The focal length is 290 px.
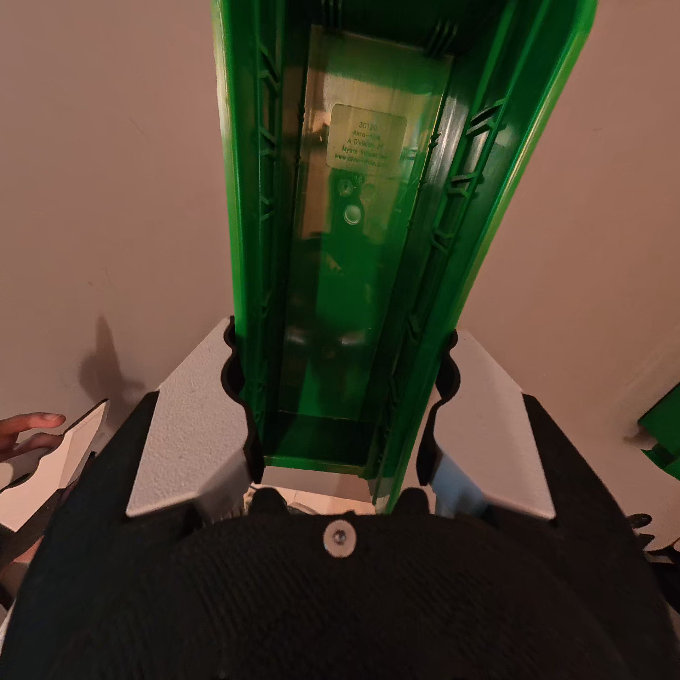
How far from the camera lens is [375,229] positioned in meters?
0.18

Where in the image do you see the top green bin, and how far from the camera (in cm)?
[372, 205], 17.3 cm

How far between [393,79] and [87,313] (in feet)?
1.15

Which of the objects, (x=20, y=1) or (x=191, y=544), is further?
(x=20, y=1)

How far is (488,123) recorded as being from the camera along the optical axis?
107 mm

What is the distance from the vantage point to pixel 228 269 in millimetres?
271

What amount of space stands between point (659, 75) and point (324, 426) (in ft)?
1.11

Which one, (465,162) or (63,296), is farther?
(63,296)

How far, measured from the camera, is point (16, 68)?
0.687 ft

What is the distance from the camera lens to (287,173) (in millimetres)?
149

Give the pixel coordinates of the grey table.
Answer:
(110, 184)

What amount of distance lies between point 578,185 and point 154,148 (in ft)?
1.10

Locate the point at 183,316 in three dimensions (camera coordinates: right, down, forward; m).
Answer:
(-0.163, -0.025, 0.297)

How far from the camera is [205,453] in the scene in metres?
0.07

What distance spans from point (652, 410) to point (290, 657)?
1.440 ft

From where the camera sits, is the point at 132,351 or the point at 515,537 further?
the point at 132,351

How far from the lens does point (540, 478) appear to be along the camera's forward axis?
63 mm

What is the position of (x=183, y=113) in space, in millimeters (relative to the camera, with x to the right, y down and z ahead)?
(-118, -172, 216)

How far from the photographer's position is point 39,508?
0.20 metres
